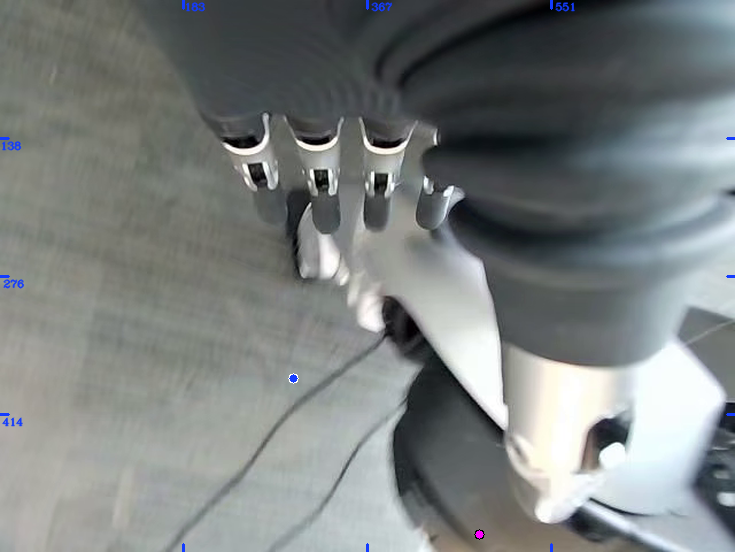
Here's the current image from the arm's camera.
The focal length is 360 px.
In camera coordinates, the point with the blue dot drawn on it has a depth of seventy-seven centimetres.
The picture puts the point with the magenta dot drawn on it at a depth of twenty-six centimetres.
